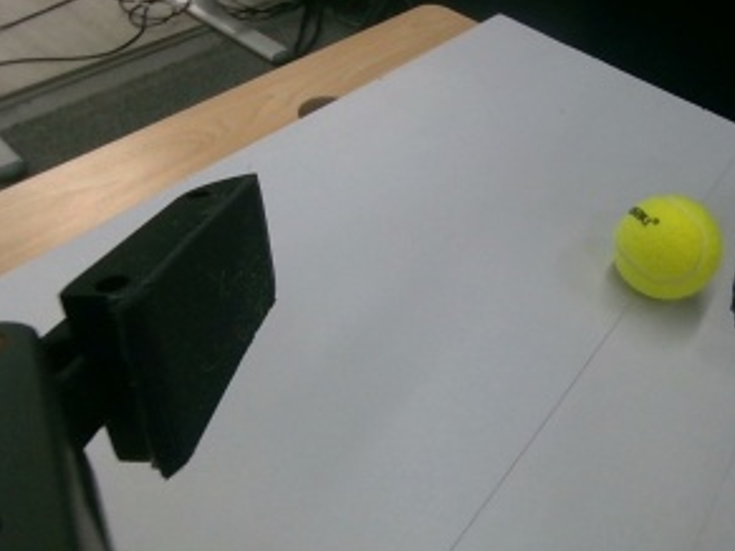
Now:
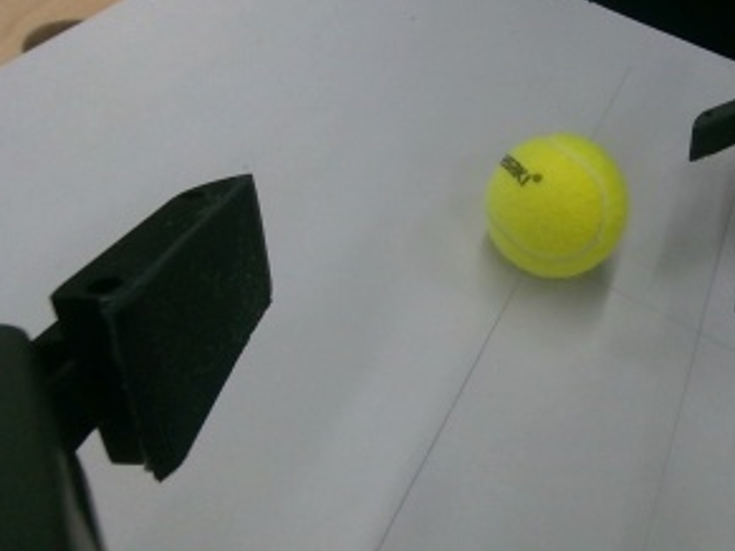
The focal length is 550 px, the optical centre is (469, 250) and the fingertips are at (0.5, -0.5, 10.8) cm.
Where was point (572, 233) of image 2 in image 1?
[677, 262]
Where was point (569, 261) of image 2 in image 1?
[675, 283]
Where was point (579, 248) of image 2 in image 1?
[683, 274]
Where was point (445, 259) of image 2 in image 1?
[579, 278]
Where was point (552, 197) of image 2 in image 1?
[665, 234]
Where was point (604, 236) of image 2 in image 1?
[702, 268]
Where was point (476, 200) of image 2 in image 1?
[606, 241]
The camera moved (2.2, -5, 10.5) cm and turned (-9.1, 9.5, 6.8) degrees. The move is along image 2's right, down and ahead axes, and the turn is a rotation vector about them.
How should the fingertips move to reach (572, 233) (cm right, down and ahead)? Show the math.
Same point in image 1: (677, 262)
Lens distortion: small
With the camera's turn undone = (677, 262) rotated by (9.1, -9.5, -6.8) degrees = (575, 157)
Shift in y = 157 - 233 = -76 px
Pixels from centre = 157 - 250 = -93 px
Depth = (focal length · move down - pixels from centre · move ahead) / shift = (550 · (-5) - (-93) · 10.5) / (-76) = (-2750 - (-976.5)) / (-76) = -1773.5 / (-76) = 23.3 cm
Right of the camera = (x - centre x) · depth / focal length = (572 - 469) · 23.3 / 550 = 4.4 cm
Down from the camera = (y - centre y) · depth / focal length = (233 - 250) · 23.3 / 550 = -0.7 cm
Offset = (right, down, depth) - fingertips = (4.4, -0.7, 23.3) - (0.5, -0.5, 10.8) = (3.9, -0.2, 12.5) cm
Between the fingers? no
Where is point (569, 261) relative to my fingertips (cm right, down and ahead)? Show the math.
Same point in image 1: (675, 283)
Lens distortion: small
With the camera's turn undone = (675, 283) rotated by (9.1, -9.5, -6.8) degrees = (574, 178)
Shift in y = 178 - 261 = -83 px
Pixels from centre = 178 - 250 = -72 px
Depth = (focal length · move down - pixels from centre · move ahead) / shift = (550 · (-5) - (-72) · 10.5) / (-83) = (-2750 - (-756)) / (-83) = -1994 / (-83) = 24.0 cm
Right of the camera = (x - centre x) · depth / focal length = (569 - 469) · 24.0 / 550 = 4.4 cm
Down from the camera = (y - centre y) · depth / focal length = (261 - 250) · 24.0 / 550 = 0.5 cm
Offset = (right, down, depth) - fingertips = (4.4, 0.5, 24.0) - (0.5, -0.5, 10.8) = (3.9, 1.0, 13.2) cm
Between the fingers? no
